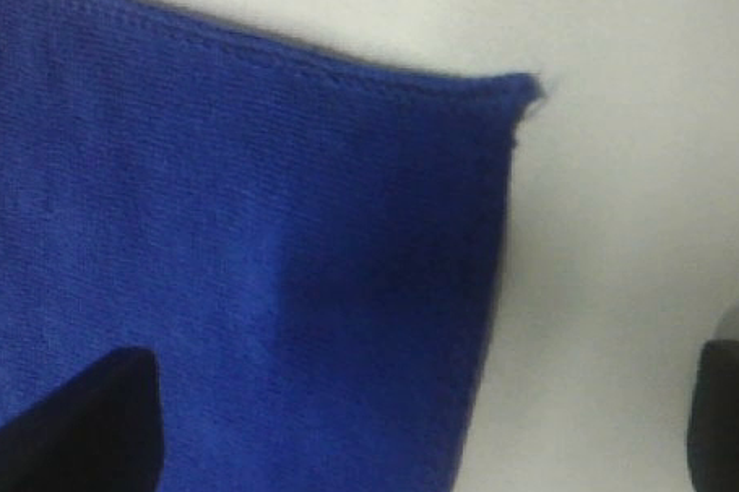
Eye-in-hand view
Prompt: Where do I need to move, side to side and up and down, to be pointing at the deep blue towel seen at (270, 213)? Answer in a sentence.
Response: For a straight-on approach to the deep blue towel seen at (270, 213), shift the end effector 0.03 m to the left and 0.02 m up.

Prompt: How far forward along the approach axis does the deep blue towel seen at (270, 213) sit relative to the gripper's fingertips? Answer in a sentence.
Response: In the gripper's forward direction, the gap from the tips to the deep blue towel seen at (270, 213) measures 0.03 m.

